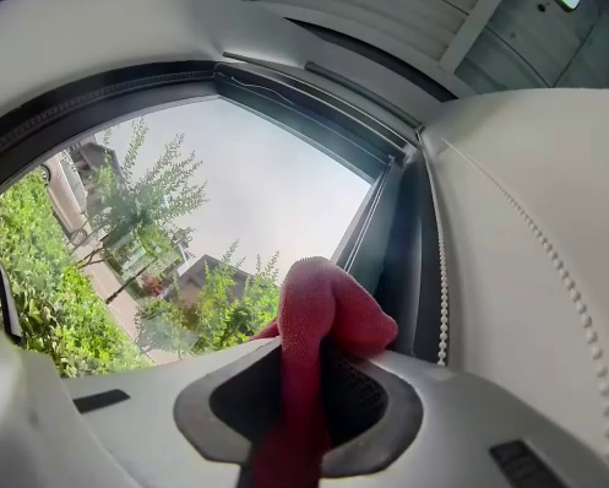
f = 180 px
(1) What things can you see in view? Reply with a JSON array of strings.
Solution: ["red cloth", "window", "beaded chain", "green bushes", "trees", "gripper"]
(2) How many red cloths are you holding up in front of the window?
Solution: There is one red cloth.
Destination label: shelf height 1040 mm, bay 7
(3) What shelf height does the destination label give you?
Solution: The label gives a shelf height of 1040 mm.
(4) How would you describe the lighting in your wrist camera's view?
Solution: Bright daylight, with a washed-out sky.
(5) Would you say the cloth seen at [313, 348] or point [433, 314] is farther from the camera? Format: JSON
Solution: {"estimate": "point [433, 314]"}
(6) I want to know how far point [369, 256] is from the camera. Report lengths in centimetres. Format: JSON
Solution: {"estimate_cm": 18.3}
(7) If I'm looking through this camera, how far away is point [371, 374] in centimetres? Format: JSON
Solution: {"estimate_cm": 6.1}
